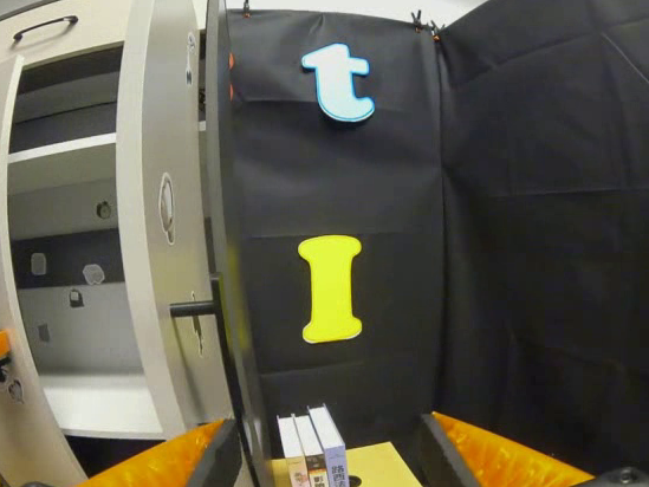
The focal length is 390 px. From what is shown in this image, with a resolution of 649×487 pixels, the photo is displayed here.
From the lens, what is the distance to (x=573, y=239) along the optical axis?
421 millimetres

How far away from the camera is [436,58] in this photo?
2.249ft

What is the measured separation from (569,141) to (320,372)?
0.58 meters

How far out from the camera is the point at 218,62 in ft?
0.90

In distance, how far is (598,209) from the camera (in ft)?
1.25

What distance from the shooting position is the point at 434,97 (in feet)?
2.25

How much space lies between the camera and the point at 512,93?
50.0 centimetres

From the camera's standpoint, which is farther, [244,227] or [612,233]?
[244,227]

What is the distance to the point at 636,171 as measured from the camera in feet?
1.06

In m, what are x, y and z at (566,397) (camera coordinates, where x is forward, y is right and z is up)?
(0.414, 0.342, -0.243)

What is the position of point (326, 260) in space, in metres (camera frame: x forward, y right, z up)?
(0.645, 0.004, -0.033)

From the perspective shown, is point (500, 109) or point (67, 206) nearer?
point (67, 206)

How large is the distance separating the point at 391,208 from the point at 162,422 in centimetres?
60.2

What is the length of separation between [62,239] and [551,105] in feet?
2.29

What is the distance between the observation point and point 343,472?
1.129ft

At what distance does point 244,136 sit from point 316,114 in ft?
0.44

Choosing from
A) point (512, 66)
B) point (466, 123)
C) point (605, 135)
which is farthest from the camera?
point (466, 123)

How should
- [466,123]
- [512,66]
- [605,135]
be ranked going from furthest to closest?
[466,123], [512,66], [605,135]

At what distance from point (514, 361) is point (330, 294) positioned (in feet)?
1.10

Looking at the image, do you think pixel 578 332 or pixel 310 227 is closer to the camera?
pixel 578 332

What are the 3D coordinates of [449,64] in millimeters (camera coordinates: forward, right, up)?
(644, 246, 401)

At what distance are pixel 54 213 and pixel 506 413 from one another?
77.4 centimetres

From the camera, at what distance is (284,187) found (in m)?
0.62
